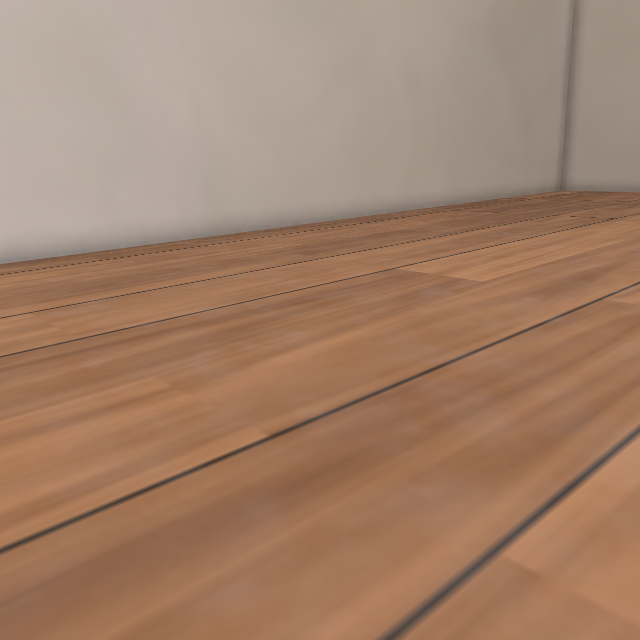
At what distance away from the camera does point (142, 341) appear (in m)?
0.445

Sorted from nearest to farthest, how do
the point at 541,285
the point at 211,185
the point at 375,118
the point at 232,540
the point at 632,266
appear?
the point at 232,540 < the point at 541,285 < the point at 632,266 < the point at 211,185 < the point at 375,118

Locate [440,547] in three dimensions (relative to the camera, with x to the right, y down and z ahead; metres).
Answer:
(0.041, 0.078, 0.202)

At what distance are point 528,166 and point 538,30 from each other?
0.363 meters

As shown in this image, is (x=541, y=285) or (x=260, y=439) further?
(x=541, y=285)

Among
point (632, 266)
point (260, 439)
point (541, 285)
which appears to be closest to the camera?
point (260, 439)

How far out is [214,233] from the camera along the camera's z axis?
104.5 centimetres

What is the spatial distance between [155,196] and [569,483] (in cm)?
85.0

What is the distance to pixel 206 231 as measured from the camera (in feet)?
3.389

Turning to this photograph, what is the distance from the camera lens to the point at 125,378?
370 millimetres

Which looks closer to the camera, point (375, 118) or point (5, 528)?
point (5, 528)

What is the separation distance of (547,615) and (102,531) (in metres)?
0.153

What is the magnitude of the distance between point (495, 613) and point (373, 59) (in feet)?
4.039

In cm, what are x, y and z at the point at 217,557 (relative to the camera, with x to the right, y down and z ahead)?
(-3.5, 8.0, 20.1)

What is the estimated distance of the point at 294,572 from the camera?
0.192m

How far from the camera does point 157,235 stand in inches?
38.26

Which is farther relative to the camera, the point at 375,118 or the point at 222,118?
the point at 375,118

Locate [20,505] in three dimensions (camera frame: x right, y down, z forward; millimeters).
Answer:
(-119, 74, 235)

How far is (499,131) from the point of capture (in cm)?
159.0

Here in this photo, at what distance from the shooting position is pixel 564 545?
0.659ft

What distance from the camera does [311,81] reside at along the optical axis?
1131 millimetres

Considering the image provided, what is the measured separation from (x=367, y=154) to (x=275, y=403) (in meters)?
1.032

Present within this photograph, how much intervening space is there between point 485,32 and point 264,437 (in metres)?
1.481
